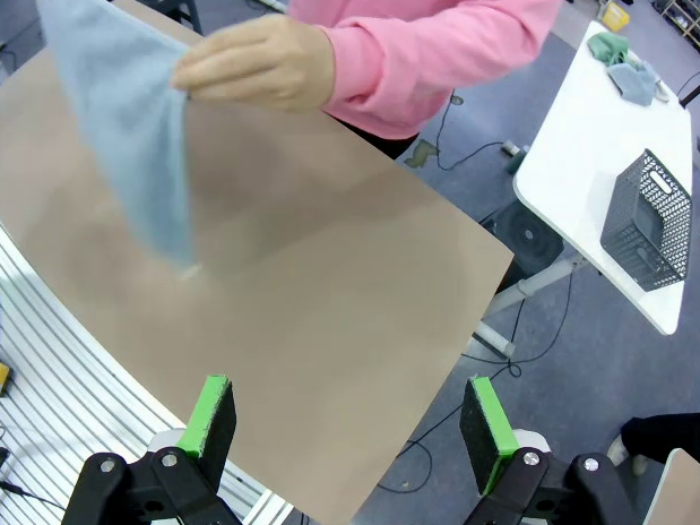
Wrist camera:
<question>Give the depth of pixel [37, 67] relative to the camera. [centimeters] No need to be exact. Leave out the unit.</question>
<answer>71</answer>
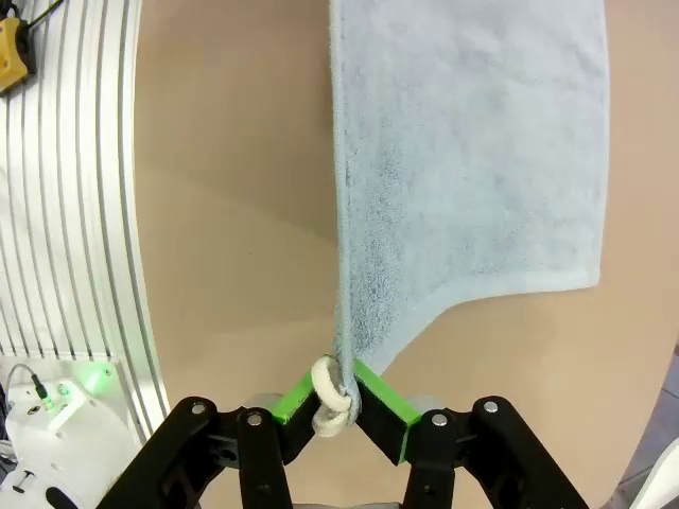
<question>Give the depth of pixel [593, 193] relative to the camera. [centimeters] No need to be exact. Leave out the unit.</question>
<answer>29</answer>
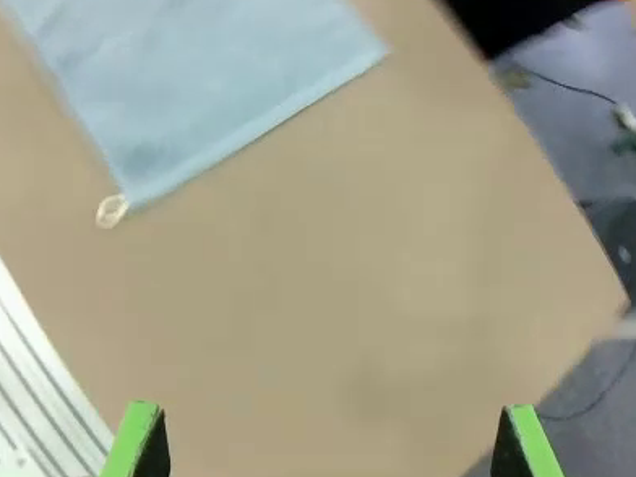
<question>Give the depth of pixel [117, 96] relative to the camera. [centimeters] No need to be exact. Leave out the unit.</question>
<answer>57</answer>
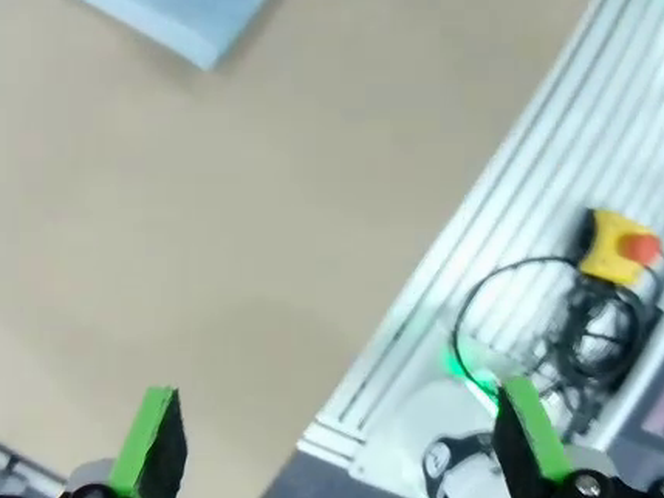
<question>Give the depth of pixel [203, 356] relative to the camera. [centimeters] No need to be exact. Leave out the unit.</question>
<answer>50</answer>
